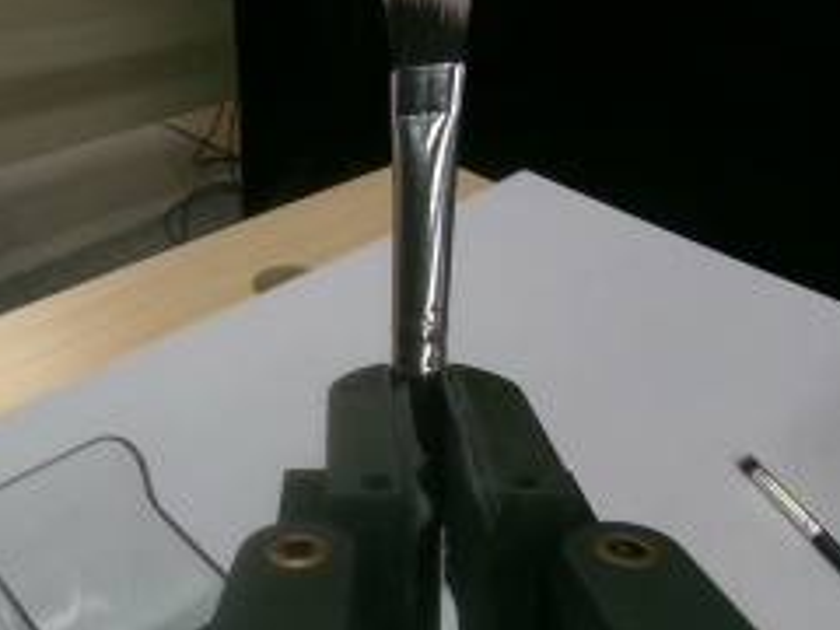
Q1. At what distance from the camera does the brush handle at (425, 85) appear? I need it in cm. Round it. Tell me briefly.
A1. The brush handle at (425, 85) sits 9 cm from the camera.

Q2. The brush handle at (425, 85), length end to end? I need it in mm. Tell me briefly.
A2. Taking its longest dimension, the brush handle at (425, 85) measures about 37 mm.

